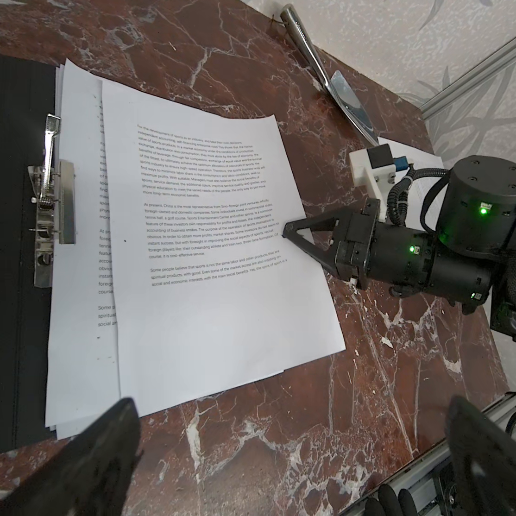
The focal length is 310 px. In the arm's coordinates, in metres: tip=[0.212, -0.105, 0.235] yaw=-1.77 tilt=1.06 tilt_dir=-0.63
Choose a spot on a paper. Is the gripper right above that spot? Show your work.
Paper: at (227, 314)
Going straight down, the gripper lands at: (122, 407)
Error right in the image ≈ 0.084 m
Error up in the image ≈ 0.082 m
Image right, in the arm's axes = (cos(yaw), sin(yaw)) = (cos(-1.77), sin(-1.77)) = (-0.198, -0.980)
Image up, in the arm's axes = (-sin(yaw), cos(yaw)) = (0.980, -0.198)
Move = error right × image right + error up × image up = 0.084 × (-0.198, -0.980) + 0.082 × (0.980, -0.198) = (0.064, -0.099) m
Goal = tip + move = (0.212, -0.105) + (0.064, -0.099) = (0.276, -0.204) m
Length of the move = √(0.064² + (-0.099)²) = 0.118 m
Lined up (within 0.02 m)? 0.118 ≥ 0.02, so no
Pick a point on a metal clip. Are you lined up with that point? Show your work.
Metal clip: at (51, 183)
Going straight down, the gripper lands at: (122, 407)
Error right in the image ≈ -0.093 m
Error up in the image ≈ 0.163 m
Image right, in the arm's axes = (cos(yaw), sin(yaw)) = (cos(-1.77), sin(-1.77)) = (-0.198, -0.980)
Image up, in the arm's axes = (-sin(yaw), cos(yaw)) = (0.980, -0.198)
Move = error right × image right + error up × image up = -0.093 × (-0.198, -0.980) + 0.163 × (0.980, -0.198) = (0.178, 0.059) m
Goal = tip + move = (0.212, -0.105) + (0.178, 0.059) = (0.390, -0.046) m
Length of the move = √(0.178² + 0.059²) = 0.188 m
Lined up (within 0.02 m)? 0.188 ≥ 0.02, so no
